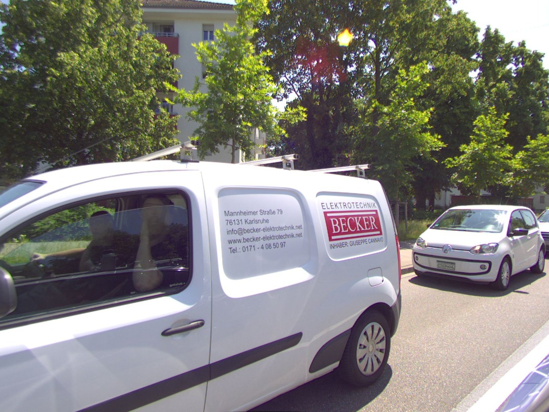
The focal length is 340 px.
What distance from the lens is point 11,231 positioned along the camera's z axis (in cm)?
138

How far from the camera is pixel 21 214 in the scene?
1439 mm

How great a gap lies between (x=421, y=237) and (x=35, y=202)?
6846 millimetres

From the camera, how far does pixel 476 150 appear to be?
1769 centimetres

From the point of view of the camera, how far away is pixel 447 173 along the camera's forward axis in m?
24.3

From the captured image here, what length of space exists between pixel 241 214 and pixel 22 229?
1.11m

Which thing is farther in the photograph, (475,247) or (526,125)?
(526,125)

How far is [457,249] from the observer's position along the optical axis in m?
6.24

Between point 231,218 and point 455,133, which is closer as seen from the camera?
point 231,218

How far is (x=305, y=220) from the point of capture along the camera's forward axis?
2489 millimetres

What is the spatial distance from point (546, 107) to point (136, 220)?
4359 centimetres

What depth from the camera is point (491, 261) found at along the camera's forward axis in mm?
5906

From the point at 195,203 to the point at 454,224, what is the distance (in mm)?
7778

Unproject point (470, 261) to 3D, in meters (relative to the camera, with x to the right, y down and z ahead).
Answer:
(3.44, 0.94, 6.06)

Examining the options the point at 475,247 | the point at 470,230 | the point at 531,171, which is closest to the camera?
the point at 475,247

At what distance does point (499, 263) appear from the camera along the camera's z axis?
5.86m

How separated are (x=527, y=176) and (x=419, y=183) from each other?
22.3 ft

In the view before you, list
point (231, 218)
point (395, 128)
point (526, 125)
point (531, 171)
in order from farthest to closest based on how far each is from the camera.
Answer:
point (526, 125) > point (531, 171) > point (395, 128) > point (231, 218)

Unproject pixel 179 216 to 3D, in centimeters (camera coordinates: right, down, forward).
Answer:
(-57, 6, 204)

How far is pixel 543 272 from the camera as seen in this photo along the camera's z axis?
7.47 metres

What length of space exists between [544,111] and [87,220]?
41.5m

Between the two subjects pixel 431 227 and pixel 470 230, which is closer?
pixel 470 230

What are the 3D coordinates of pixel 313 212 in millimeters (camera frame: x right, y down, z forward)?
(293, 48, 2571)
